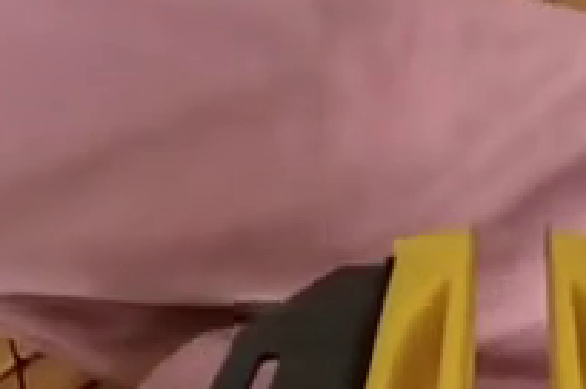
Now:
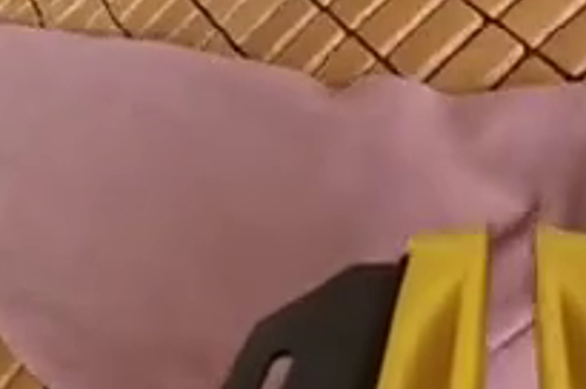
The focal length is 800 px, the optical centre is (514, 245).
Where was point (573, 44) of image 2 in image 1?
out of view
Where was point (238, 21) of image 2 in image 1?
out of view
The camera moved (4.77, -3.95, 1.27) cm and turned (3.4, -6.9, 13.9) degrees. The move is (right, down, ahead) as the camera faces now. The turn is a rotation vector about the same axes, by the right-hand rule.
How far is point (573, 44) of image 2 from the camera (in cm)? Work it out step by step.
Same point in image 1: out of view, so can't triangulate
Depth by eye ≈ 29.4 cm
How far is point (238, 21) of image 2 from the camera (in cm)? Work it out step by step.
Same point in image 1: out of view, so can't triangulate
Depth by eye ≈ 36.6 cm
